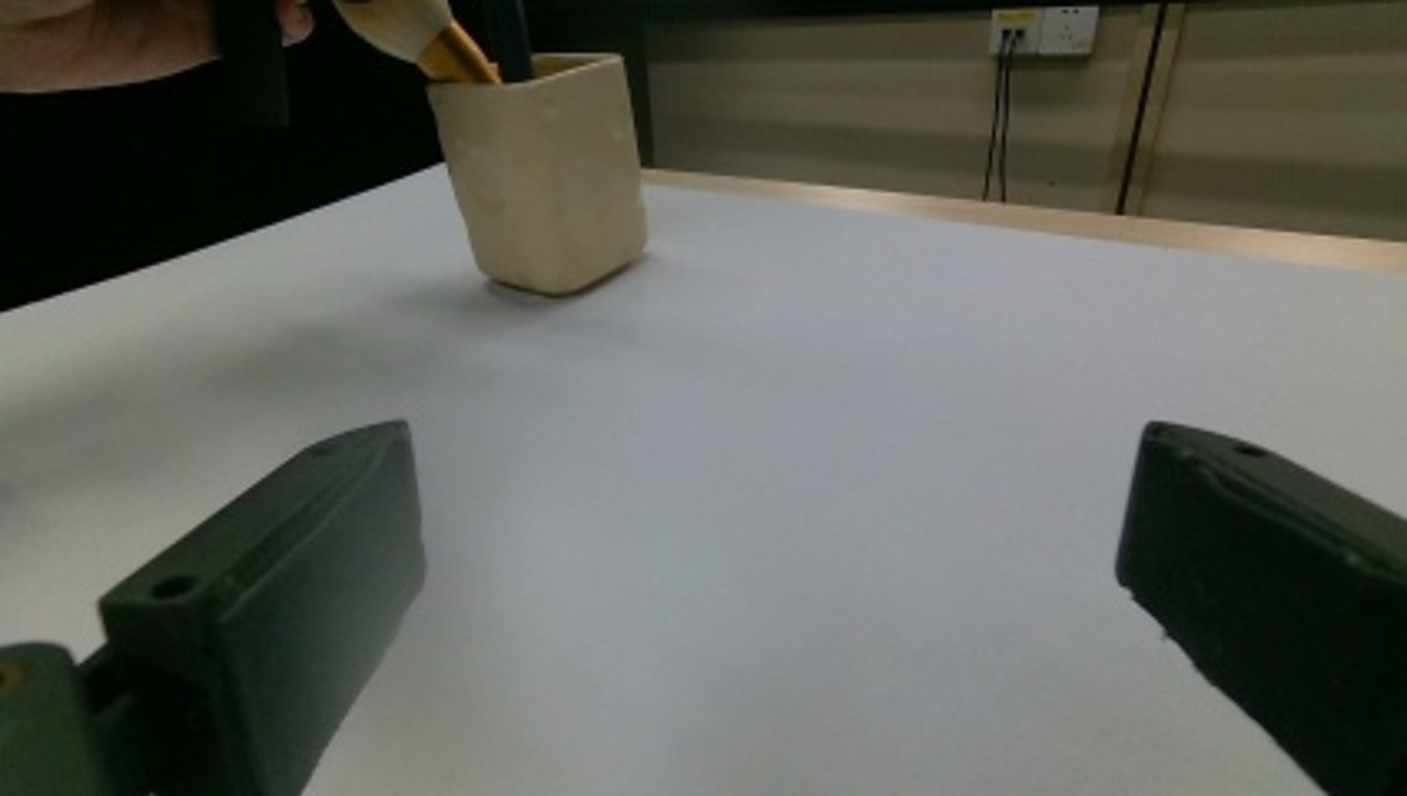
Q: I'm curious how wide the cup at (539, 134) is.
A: Roughly 3.7in.
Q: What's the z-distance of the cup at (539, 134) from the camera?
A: Roughly 13.2in.
